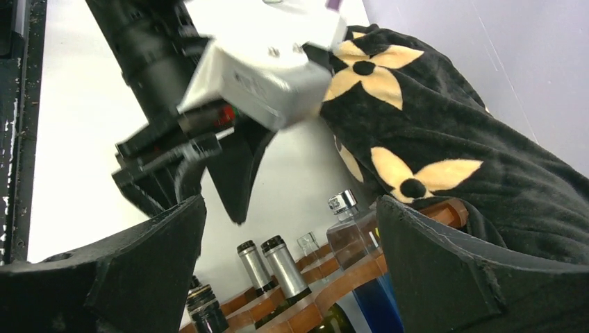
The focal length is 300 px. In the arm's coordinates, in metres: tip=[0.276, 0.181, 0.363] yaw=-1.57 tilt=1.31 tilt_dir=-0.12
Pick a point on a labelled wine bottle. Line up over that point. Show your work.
Labelled wine bottle: at (275, 244)
Going straight down, the gripper lands at: (193, 261)
Error right in the image ≈ 0.071 m
Error up in the image ≈ 0.009 m
Image right, in the arm's axes = (cos(yaw), sin(yaw)) = (cos(-1.57), sin(-1.57)) = (0.001, -1.000)
Image up, in the arm's axes = (-sin(yaw), cos(yaw)) = (1.000, 0.001)
Move = error right × image right + error up × image up = 0.071 × (0.001, -1.000) + 0.009 × (1.000, 0.001) = (0.009, -0.071) m
Goal = tip + move = (0.276, 0.181) + (0.009, -0.071) = (0.285, 0.110) m
Distance to move = √(0.009² + (-0.071)²) = 0.072 m
Lined up before moving (within 0.02 m)? 0.072 ≥ 0.02, so no
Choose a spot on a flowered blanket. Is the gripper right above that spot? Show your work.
Flowered blanket: at (428, 149)
Going straight down, the gripper lands at: (193, 261)
Error right in the image ≈ 0.248 m
Error up in the image ≈ 0.129 m
Image right, in the arm's axes = (cos(yaw), sin(yaw)) = (cos(-1.57), sin(-1.57)) = (0.001, -1.000)
Image up, in the arm's axes = (-sin(yaw), cos(yaw)) = (1.000, 0.001)
Move = error right × image right + error up × image up = 0.248 × (0.001, -1.000) + 0.129 × (1.000, 0.001) = (0.129, -0.248) m
Goal = tip + move = (0.276, 0.181) + (0.129, -0.248) = (0.405, -0.067) m
Distance to move = √(0.129² + (-0.248)²) = 0.280 m
Lined up (within 0.02 m)? 0.280 ≥ 0.02, so no
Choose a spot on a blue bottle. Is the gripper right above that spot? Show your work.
Blue bottle: at (352, 236)
Going straight down, the gripper lands at: (193, 261)
Error right in the image ≈ 0.153 m
Error up in the image ≈ 0.019 m
Image right, in the arm's axes = (cos(yaw), sin(yaw)) = (cos(-1.57), sin(-1.57)) = (0.001, -1.000)
Image up, in the arm's axes = (-sin(yaw), cos(yaw)) = (1.000, 0.001)
Move = error right × image right + error up × image up = 0.153 × (0.001, -1.000) + 0.019 × (1.000, 0.001) = (0.019, -0.153) m
Goal = tip + move = (0.276, 0.181) + (0.019, -0.153) = (0.295, 0.028) m
Distance to move = √(0.019² + (-0.153)²) = 0.154 m
Lined up (within 0.02 m)? 0.154 ≥ 0.02, so no
